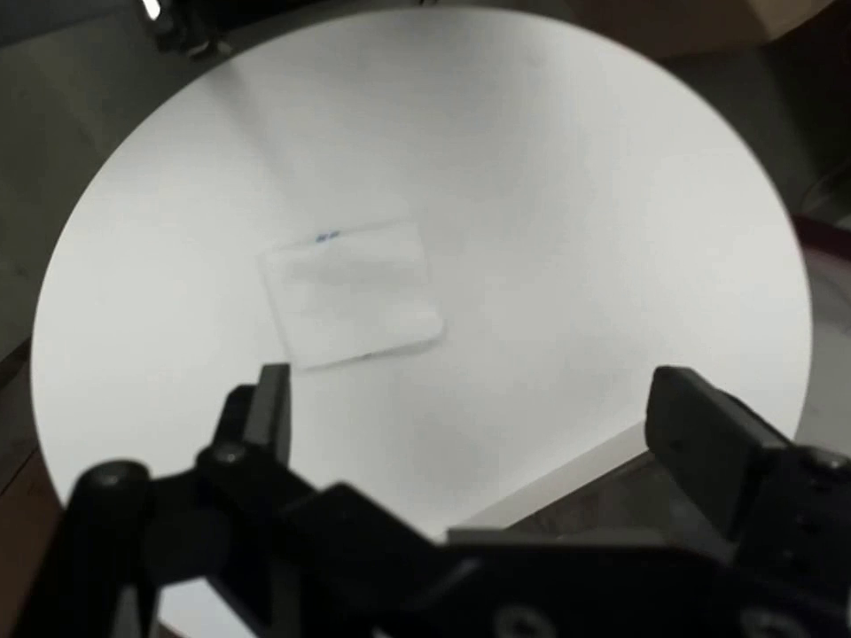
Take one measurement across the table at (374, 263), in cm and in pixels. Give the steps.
True size ≈ 83.5 cm
Edge pixels: (61, 233), (810, 306)
Size in pixels = √((810 - 61)² + (306 - 233)²) = 753 px
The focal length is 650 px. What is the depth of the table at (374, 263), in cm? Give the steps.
Distance = focal length × true size / size in pixels = 650 × 83.5 / 753 = 72.1 cm
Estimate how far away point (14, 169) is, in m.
1.599
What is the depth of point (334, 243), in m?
0.703
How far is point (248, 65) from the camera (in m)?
0.669
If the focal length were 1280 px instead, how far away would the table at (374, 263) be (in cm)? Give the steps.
Distance = focal length × true size / size in pixels = 1280 × 83.5 / 753 = 141.9 cm
